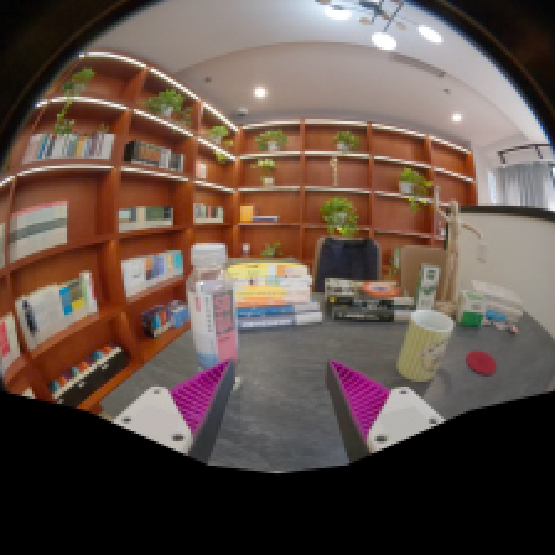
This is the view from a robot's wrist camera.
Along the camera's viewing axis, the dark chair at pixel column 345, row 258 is 112.5 centimeters out.
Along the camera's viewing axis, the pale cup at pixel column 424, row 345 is 23.9 centimeters out.
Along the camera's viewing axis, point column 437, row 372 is 25.8 centimeters out.
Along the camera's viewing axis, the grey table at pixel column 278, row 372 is 30.7 centimeters out.
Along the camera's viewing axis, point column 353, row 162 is 223.9 centimeters out.
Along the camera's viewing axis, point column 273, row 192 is 258.4 centimeters out.
